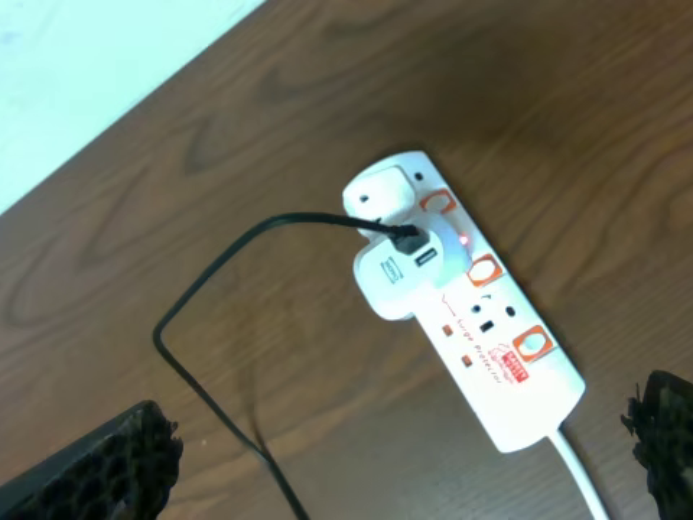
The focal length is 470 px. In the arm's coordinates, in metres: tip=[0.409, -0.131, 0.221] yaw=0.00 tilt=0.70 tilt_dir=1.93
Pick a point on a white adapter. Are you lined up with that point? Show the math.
White adapter: at (432, 276)
Where the gripper would land if lowered vertically: (485, 385)
Gap right in the picture ≈ -0.026 m
Gap up in the picture ≈ 0.064 m
Picture right, in the arm's axes = (cos(yaw), sin(yaw)) = (cos(0.00), sin(0.00)) = (1.000, 0.000)
Picture up, in the arm's axes = (-sin(yaw), cos(yaw)) = (0.000, 1.000)
Move = gap right · picture right + gap up · picture up = -0.026 · (1.000, 0.000) + 0.064 · (0.000, 1.000) = (-0.026, 0.064) m
Goal = tip + move = (0.409, -0.131) + (-0.026, 0.064) = (0.383, -0.067) m
Length of the move = √((-0.026)² + 0.064²) = 0.069 m
Lined up (within 0.02 m)? 0.069 ≥ 0.02, so no
